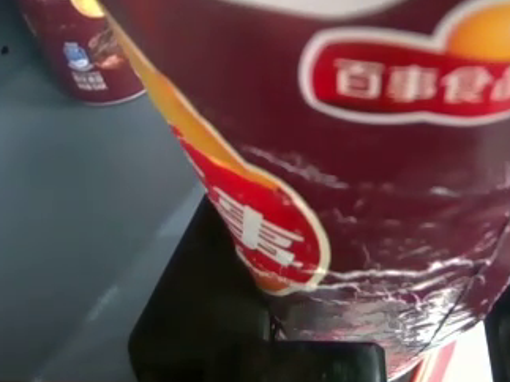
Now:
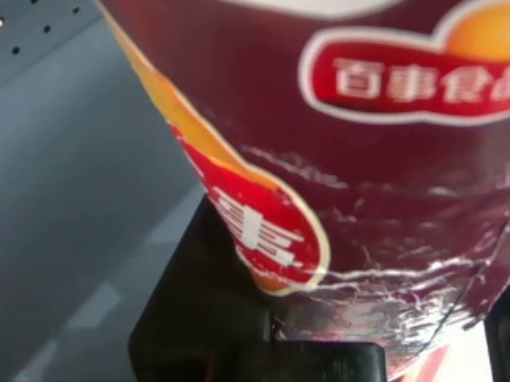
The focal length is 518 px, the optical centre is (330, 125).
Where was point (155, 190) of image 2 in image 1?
[128, 220]
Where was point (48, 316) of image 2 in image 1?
[15, 369]
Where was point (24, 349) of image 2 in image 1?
out of view
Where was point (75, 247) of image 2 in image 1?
[43, 288]
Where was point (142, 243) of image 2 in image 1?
[117, 280]
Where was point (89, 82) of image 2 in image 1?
[53, 105]
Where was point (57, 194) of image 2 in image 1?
[22, 231]
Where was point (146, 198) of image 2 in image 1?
[119, 229]
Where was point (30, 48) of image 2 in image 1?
out of view
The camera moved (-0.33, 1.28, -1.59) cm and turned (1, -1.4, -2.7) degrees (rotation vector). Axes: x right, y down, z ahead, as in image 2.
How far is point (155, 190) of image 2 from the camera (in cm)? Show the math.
In image 1: (128, 220)
Lens distortion: small
Without the rotation = (128, 220) rotated by (-1, 1.4, 2.7) degrees = (137, 219)
Parallax in y = 219 - 190 = 29 px
Pixels from centre = 219 - 125 = 94 px
Depth = (focal length * move down - pixels from centre * move ahead) / parallax = (518 * 1.28 - 94 * (-1.59)) / 29 = (663.04 - (-149.46)) / 29 = 812.5 / 29 = 28.0 cm
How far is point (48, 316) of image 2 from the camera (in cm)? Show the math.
In image 1: (15, 369)
Lens distortion: small
Without the rotation = (15, 369) rotated by (-1, 1.4, 2.7) degrees = (18, 362)
Parallax in y = 362 - 316 = 46 px
Pixels from centre = 362 - 125 = 237 px
Depth = (focal length * move down - pixels from centre * move ahead) / parallax = (518 * 1.28 - 237 * (-1.59)) / 46 = (663.04 - (-376.83)) / 46 = 1039.87 / 46 = 22.6 cm
